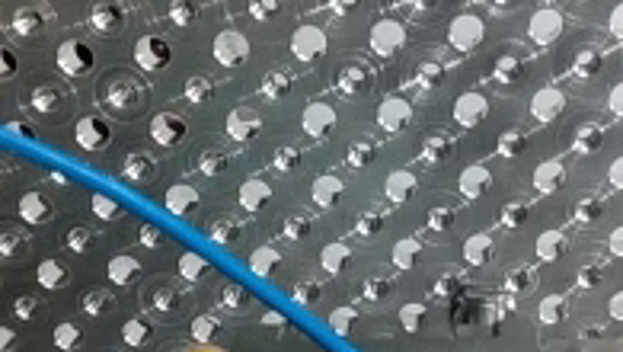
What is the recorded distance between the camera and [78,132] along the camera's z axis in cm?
26.5

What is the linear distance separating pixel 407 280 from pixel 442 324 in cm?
1.8

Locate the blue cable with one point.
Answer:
(145, 209)

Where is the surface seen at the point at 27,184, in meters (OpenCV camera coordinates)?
(-0.076, 0.003, 0.273)

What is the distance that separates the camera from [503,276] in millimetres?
265

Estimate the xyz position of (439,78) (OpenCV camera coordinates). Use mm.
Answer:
(33, -25, 250)

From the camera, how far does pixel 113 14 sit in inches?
10.11

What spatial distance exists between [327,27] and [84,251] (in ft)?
0.308

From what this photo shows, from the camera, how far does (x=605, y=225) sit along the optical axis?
256 mm

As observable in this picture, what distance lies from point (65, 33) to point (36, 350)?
0.311ft

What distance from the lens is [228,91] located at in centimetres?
25.6

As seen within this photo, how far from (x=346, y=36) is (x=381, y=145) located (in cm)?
3.0

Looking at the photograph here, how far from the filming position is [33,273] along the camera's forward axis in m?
0.282

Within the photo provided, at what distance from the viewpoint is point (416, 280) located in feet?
0.881

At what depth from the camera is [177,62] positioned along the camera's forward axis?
0.255m
